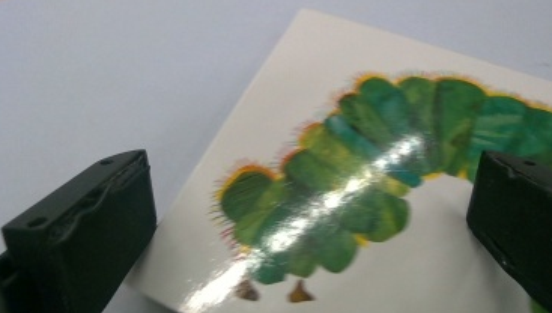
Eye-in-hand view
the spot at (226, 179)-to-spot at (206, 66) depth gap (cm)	4.5
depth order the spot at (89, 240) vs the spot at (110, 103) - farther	spot at (110, 103)
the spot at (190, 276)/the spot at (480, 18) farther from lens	spot at (480, 18)
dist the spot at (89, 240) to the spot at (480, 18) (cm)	19.3
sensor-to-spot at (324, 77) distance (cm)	11.8
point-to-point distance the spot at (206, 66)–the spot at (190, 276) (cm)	9.5
